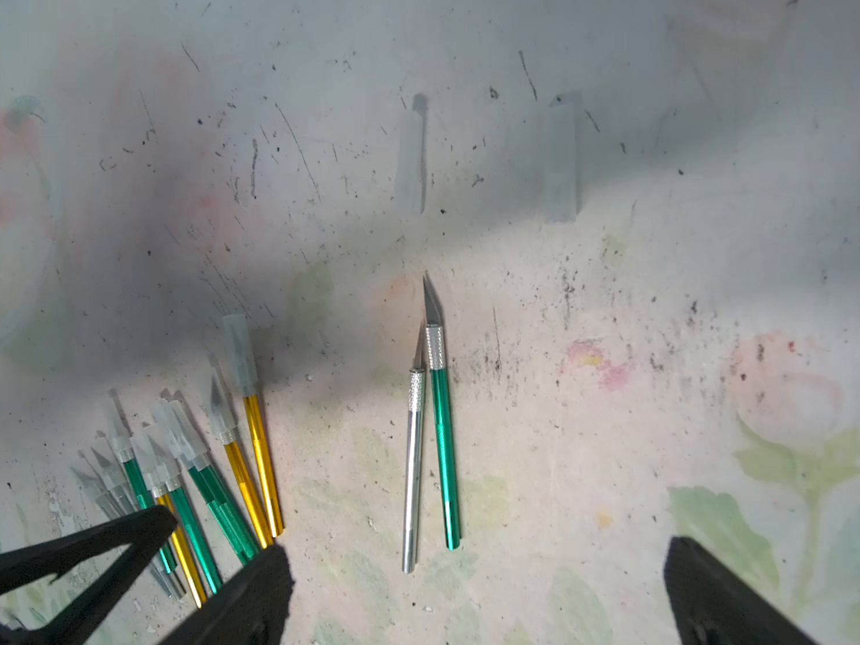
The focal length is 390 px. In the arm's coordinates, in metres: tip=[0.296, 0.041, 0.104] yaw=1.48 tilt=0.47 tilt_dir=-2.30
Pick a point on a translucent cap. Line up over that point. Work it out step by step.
Translucent cap: at (235, 321)
Going straight down, the gripper lands at: (549, 411)
Gap right in the picture ≈ -0.189 m
Gap up in the picture ≈ 0.030 m
Picture right, in the arm's axes = (cos(yaw), sin(yaw)) = (cos(1.48), sin(1.48)) = (0.091, 0.996)
Picture up, in the arm's axes = (-sin(yaw), cos(yaw)) = (-0.996, 0.091)
Move = gap right × picture right + gap up × picture up = -0.189 × (0.091, 0.996) + 0.030 × (-0.996, 0.091) = (-0.047, -0.186) m
Target = tip + move = (0.296, 0.041) + (-0.047, -0.186) = (0.249, -0.145) m
Length of the move = √((-0.047)² + (-0.186)²) = 0.192 m
Lined up before the move (within 0.02 m)? 0.192 ≥ 0.02, so no
